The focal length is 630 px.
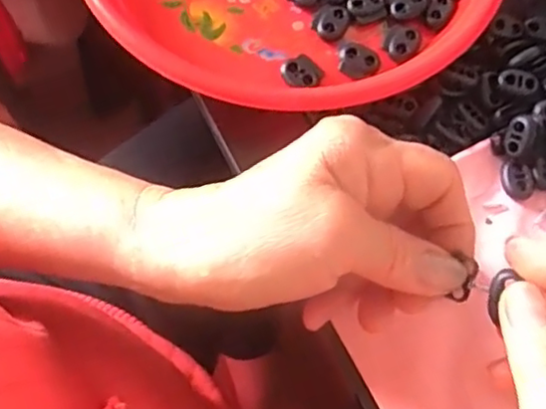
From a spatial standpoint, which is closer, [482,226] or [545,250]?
[545,250]

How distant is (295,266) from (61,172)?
11.4cm

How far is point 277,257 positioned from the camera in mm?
221

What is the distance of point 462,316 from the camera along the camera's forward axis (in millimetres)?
295

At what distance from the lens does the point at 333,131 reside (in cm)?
22.9

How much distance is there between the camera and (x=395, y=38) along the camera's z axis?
33.3 cm

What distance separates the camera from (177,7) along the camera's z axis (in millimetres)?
340

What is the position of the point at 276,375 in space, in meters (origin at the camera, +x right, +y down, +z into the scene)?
(0.003, 0.220, 0.825)

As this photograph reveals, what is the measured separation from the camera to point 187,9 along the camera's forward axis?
1.110ft

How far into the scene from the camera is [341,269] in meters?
0.229

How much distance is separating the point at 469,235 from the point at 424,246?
0.019 m

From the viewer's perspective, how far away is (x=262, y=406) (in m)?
0.823

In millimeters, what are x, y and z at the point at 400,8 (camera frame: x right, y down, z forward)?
(68, -107, 337)

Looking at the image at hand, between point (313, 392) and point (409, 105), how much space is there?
0.563 metres

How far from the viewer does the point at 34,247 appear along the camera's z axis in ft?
0.856

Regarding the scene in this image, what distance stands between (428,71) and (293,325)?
1.865 ft

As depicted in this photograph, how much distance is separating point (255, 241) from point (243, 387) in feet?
2.099

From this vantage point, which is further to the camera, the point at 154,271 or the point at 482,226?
the point at 482,226

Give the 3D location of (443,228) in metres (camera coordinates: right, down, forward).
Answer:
(0.067, 0.009, 0.252)

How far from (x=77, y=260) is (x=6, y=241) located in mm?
35
